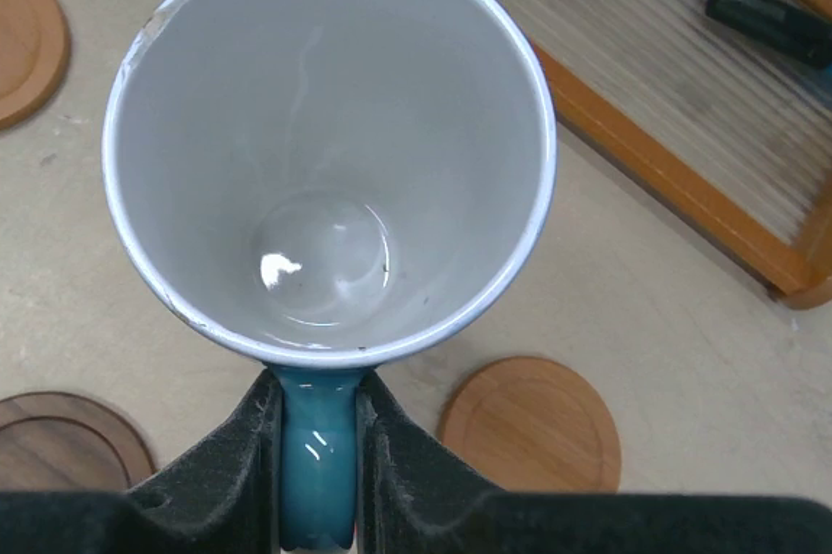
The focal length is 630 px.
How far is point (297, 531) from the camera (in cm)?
11.7
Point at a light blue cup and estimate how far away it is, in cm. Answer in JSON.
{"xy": [329, 146], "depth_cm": 16.4}
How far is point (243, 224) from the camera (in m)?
0.17
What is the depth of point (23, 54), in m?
0.28
